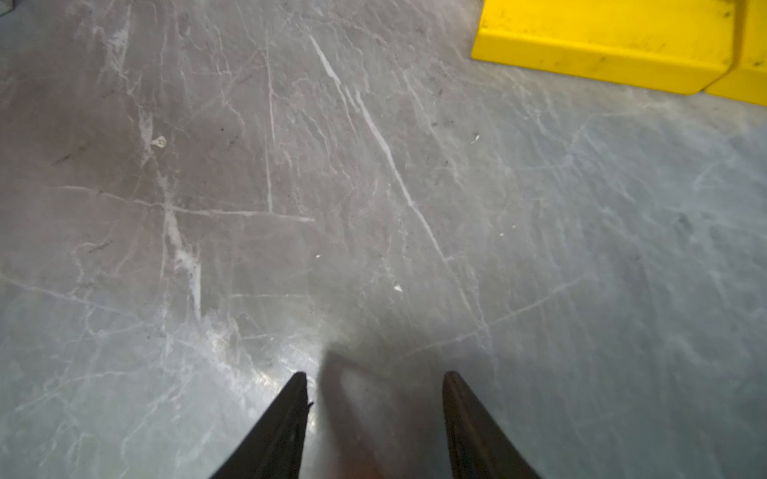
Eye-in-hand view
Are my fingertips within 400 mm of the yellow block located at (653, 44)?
yes
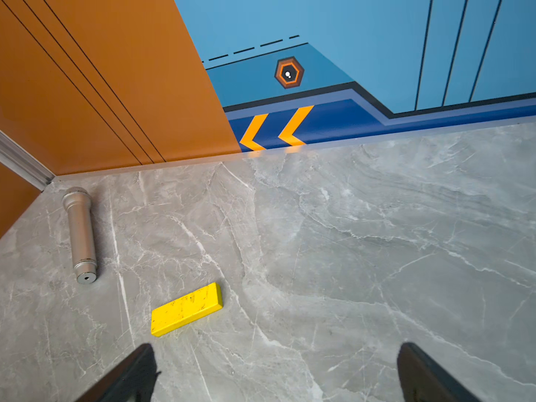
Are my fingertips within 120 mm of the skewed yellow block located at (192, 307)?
no
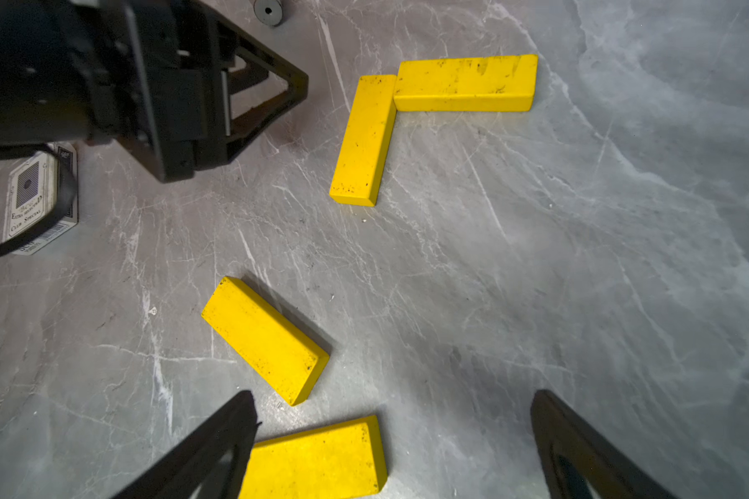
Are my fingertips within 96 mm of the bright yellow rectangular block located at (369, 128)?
no
